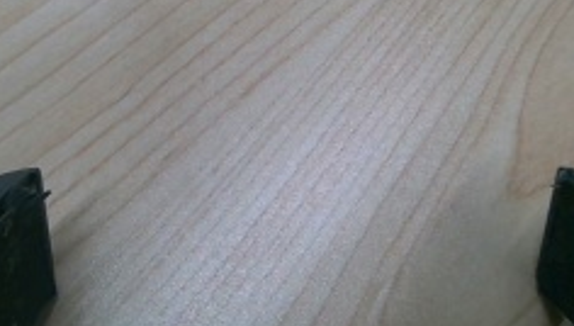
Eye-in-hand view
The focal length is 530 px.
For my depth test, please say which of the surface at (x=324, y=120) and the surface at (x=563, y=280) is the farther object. surface at (x=324, y=120)
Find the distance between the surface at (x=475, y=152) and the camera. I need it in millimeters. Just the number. 113
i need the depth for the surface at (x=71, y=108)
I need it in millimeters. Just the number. 110
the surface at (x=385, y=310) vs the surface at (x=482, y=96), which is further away surface at (x=482, y=96)
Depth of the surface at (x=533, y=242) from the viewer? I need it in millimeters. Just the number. 105
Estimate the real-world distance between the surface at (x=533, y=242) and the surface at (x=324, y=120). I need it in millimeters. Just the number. 46
